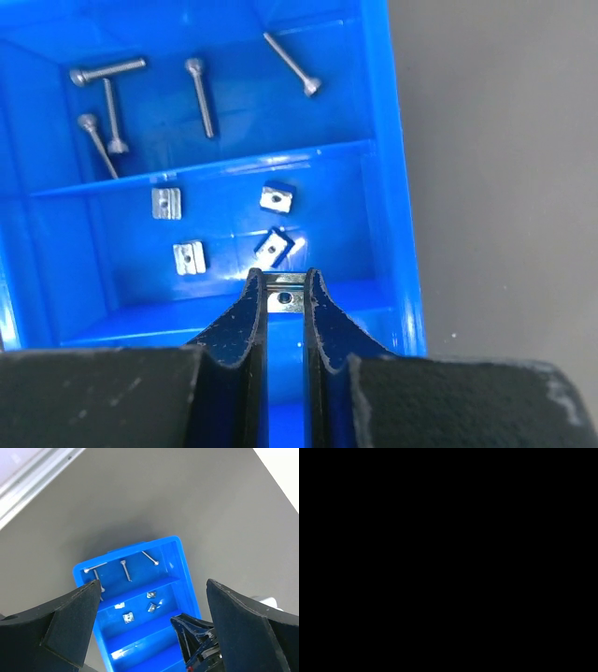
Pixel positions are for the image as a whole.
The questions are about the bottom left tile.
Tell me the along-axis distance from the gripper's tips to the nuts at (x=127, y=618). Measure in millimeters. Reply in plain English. Measured along the approach axis, the fingertips are short of the nuts at (x=127, y=618) by 75 millimeters.
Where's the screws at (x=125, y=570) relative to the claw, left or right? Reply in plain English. Relative to my fingers, the screws at (x=125, y=570) is on my left.
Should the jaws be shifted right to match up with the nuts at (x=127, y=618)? nope
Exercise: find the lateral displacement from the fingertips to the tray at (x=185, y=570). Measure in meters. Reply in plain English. The lateral move that lines the hand up with the tray at (x=185, y=570) is 0.063 meters right.
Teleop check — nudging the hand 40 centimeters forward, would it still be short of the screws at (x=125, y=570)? nope
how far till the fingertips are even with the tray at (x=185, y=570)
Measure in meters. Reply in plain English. To be level with the tray at (x=185, y=570), the gripper must still advance 0.132 meters.
